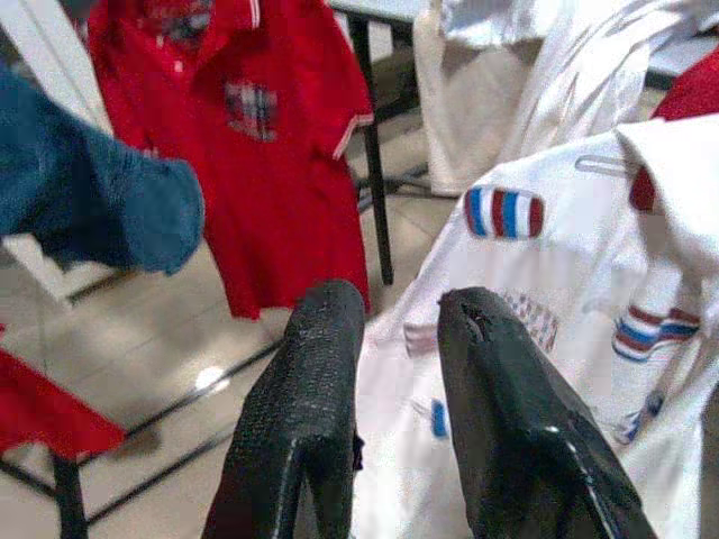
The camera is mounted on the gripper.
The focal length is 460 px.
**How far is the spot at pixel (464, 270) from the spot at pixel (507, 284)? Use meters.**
0.04 m

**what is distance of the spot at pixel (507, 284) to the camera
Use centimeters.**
33 cm

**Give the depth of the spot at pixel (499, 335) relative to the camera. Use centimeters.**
7 cm

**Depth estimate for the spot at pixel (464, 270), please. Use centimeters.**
35 cm

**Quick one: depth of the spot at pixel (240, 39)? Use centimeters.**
63 cm

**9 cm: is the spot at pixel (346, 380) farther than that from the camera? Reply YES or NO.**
NO

